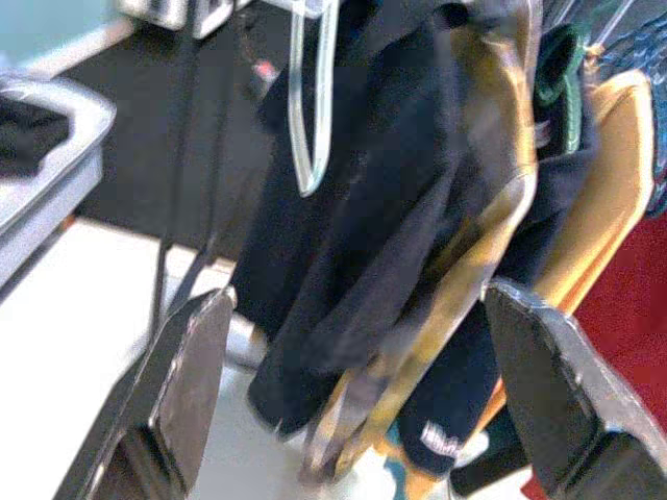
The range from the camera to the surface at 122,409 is 6.7 cm.
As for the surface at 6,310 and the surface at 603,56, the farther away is the surface at 6,310.
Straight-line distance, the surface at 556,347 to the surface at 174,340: 7.0 cm.
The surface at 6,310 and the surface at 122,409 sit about 106.1 cm from each other.
